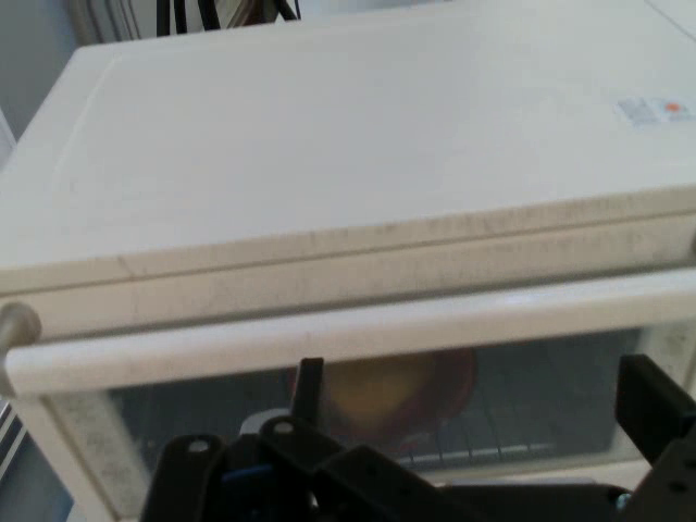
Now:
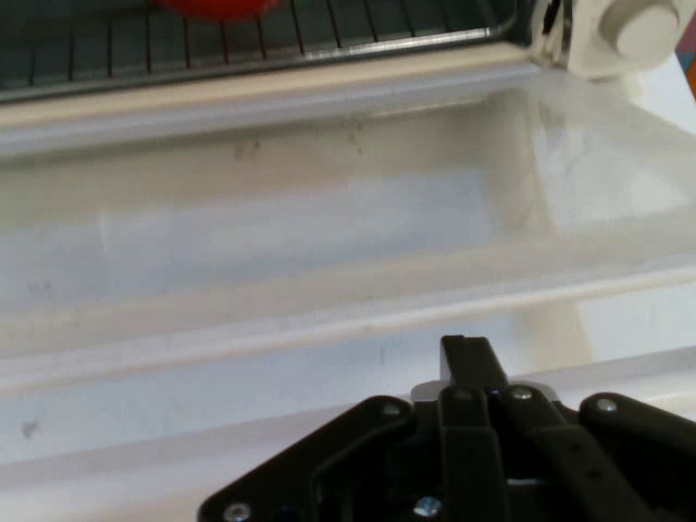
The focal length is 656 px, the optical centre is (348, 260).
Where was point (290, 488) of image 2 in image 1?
on the gripper
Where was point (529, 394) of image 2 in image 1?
on the gripper
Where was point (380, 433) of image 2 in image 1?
moved
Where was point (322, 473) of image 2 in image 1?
on the gripper
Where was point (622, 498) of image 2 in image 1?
on the gripper
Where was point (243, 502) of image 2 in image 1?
on the gripper
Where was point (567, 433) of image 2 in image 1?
on the gripper
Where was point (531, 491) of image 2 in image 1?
on the gripper
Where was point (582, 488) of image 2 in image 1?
on the gripper
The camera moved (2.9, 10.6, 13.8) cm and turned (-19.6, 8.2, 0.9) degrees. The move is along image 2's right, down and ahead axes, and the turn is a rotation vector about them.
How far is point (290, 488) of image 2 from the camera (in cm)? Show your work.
Match in image 1: it moves with the camera, so can't triangulate
Depth ≈ 10.9 cm
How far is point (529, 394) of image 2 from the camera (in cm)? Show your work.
Match in image 1: it moves with the camera, so can't triangulate
Depth ≈ 14.0 cm
